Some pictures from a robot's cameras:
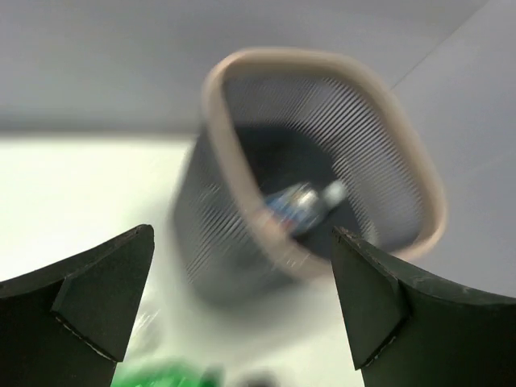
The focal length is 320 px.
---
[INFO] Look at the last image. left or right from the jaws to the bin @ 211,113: Left.
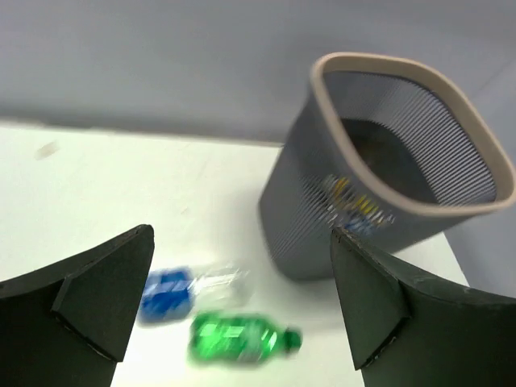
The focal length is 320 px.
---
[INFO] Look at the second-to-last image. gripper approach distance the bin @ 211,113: 15 cm.
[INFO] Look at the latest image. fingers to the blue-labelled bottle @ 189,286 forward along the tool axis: 10 cm.
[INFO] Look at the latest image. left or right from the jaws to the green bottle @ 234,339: Left.
